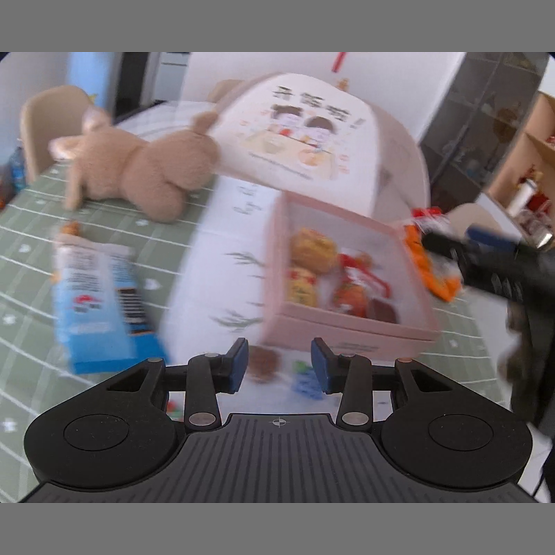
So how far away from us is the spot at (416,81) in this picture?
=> approximately 54 inches
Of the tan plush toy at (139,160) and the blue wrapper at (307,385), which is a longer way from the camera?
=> the tan plush toy
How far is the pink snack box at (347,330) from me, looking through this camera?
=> approximately 9 inches
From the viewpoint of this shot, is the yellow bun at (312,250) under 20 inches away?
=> yes
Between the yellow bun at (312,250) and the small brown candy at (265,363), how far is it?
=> approximately 6 inches
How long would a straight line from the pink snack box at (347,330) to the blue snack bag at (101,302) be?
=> approximately 9 inches
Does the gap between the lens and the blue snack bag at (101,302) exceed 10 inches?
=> no
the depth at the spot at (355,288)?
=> approximately 13 inches
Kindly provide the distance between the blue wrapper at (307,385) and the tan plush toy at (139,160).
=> approximately 13 inches
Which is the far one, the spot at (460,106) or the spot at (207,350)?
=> the spot at (460,106)
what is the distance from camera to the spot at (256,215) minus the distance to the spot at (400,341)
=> approximately 6 inches
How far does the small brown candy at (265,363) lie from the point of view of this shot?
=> approximately 9 inches
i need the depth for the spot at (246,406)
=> approximately 8 inches
